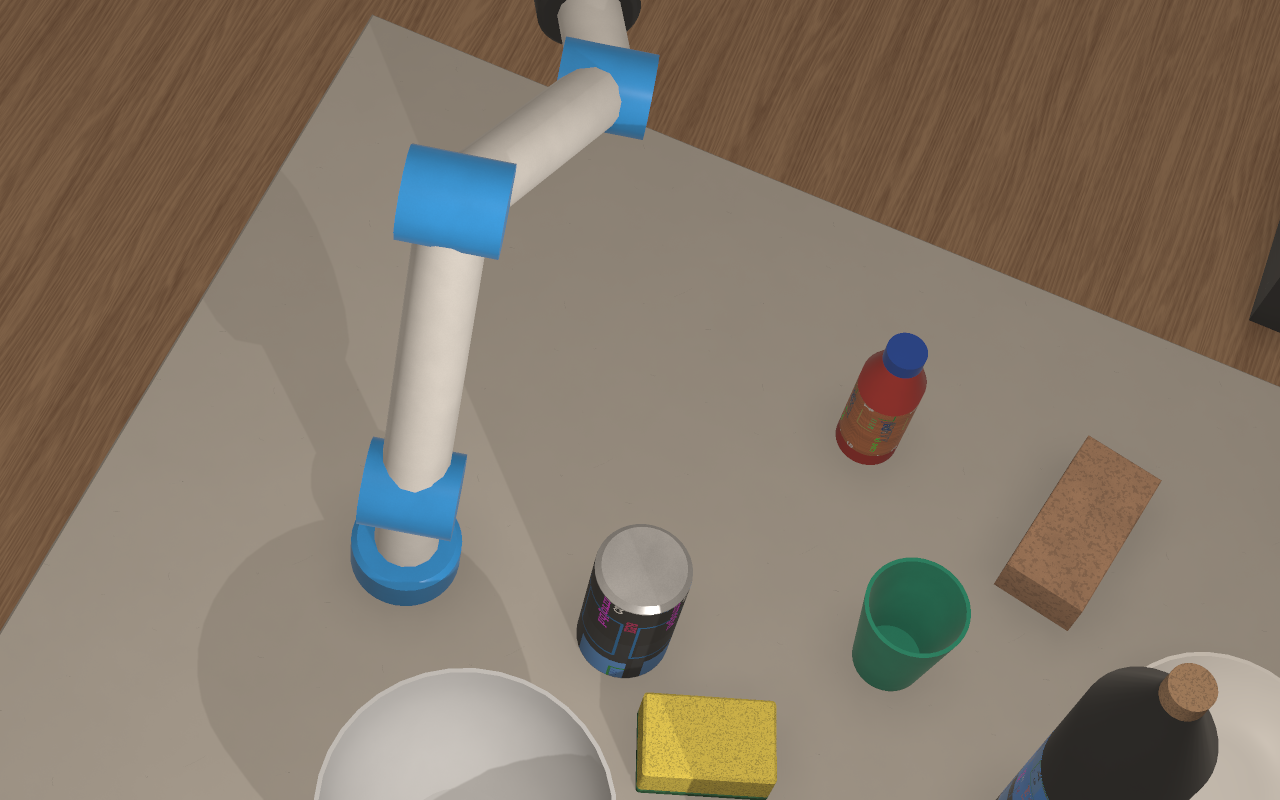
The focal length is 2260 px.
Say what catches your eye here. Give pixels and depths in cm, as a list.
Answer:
- cup (909, 621): 161.8 cm
- box (1078, 533): 164.8 cm

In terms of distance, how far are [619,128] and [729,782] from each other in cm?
44.7

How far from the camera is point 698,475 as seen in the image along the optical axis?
1672 mm

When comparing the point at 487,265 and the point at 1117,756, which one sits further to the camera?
the point at 487,265

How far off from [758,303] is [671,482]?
17.4 centimetres

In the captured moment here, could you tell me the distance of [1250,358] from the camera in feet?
8.64

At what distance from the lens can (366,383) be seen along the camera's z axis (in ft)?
5.49

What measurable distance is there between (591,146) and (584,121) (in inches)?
13.59

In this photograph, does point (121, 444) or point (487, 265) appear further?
point (487, 265)

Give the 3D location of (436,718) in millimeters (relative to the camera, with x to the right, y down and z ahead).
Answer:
(-137, 214, 1519)

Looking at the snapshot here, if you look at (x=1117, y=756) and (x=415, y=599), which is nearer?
(x=1117, y=756)

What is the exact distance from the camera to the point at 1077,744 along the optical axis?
136.1 centimetres

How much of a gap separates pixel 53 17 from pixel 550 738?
4.768ft

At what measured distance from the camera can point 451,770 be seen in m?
1.53

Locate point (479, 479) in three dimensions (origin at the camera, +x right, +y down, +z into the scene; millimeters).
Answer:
(-117, 58, 1647)

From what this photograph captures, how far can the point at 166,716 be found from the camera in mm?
1531

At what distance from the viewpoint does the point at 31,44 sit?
8.588 ft

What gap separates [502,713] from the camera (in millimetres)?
1520
